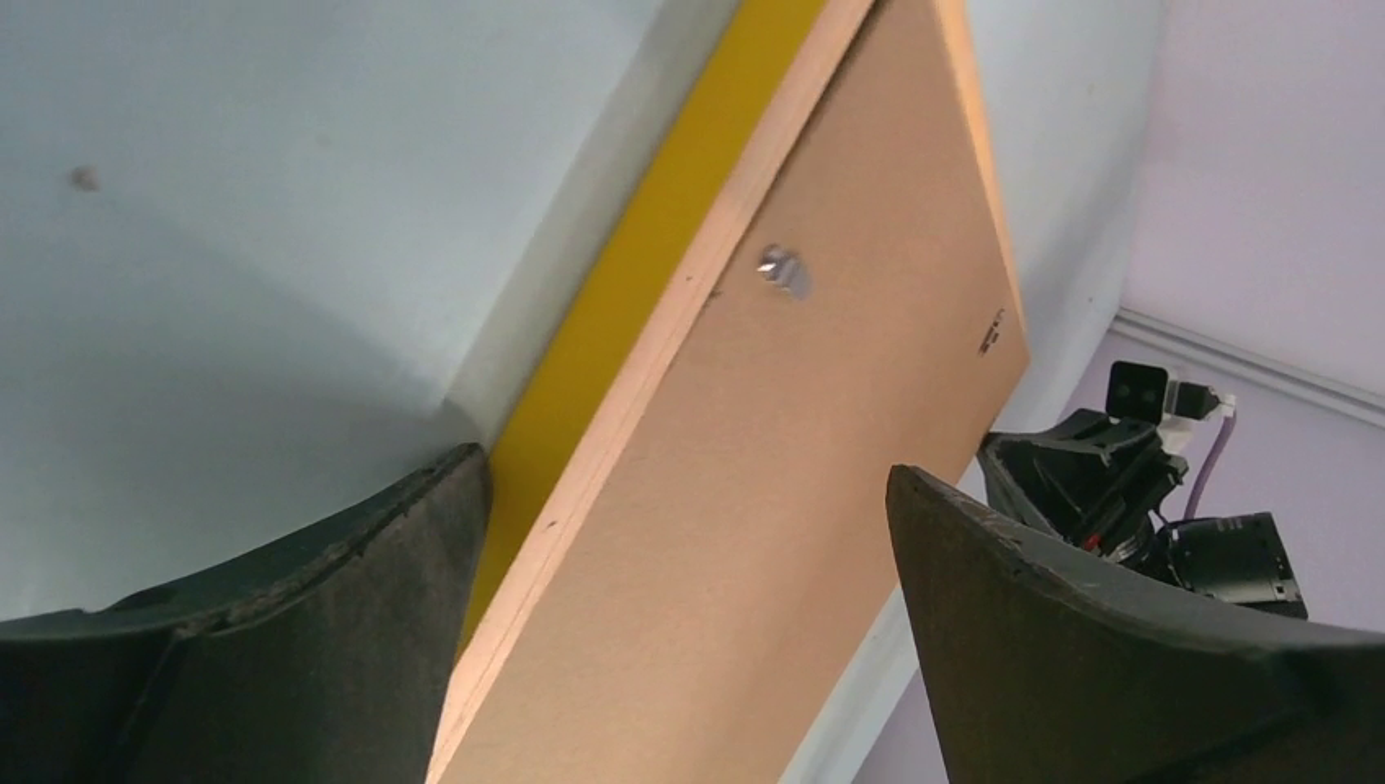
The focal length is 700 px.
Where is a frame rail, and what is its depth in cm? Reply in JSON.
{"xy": [654, 245], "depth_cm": 14.5}
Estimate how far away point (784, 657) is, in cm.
33.7
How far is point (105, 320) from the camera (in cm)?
9.1
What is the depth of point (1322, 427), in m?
0.798
